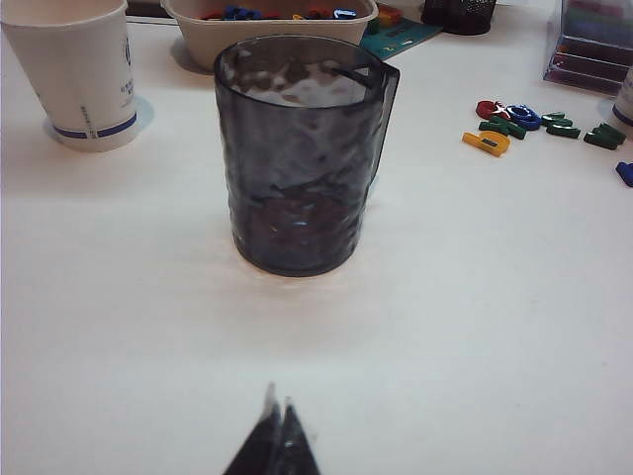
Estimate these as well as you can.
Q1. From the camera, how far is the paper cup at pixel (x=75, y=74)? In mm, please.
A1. 263 millimetres

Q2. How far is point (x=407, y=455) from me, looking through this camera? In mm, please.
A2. 174 millimetres

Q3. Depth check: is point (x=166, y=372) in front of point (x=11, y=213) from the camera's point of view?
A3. yep

